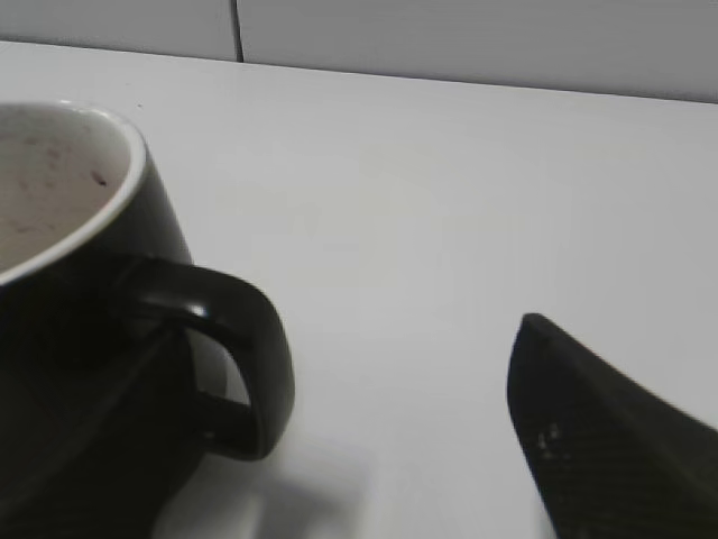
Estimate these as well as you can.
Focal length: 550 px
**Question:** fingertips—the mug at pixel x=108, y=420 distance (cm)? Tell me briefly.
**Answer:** I estimate 5.3 cm.

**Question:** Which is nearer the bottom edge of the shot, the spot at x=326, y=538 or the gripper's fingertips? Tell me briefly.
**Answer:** The spot at x=326, y=538 is nearer the bottom of the shot than the gripper's fingertips.

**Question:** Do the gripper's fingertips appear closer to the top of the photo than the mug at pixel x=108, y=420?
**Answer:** Yes.

